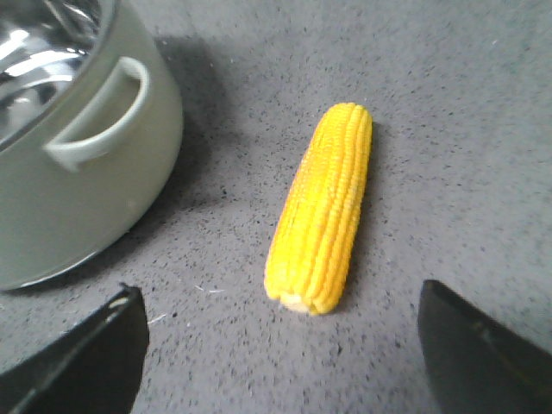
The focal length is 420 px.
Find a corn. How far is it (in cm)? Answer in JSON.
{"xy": [309, 254], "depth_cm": 25.0}
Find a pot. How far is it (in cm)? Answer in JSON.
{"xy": [90, 105], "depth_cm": 23.6}
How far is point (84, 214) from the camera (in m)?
0.27
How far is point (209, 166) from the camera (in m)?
0.35
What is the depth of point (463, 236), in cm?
28.8
